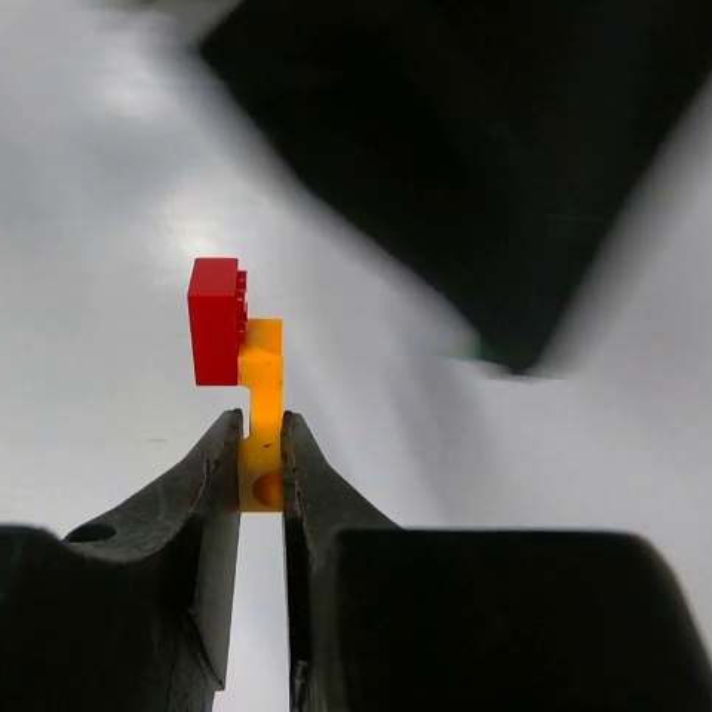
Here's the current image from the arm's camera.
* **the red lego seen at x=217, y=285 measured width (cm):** 1.2
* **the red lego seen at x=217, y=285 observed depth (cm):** 12.2
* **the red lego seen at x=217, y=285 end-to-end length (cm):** 2.8
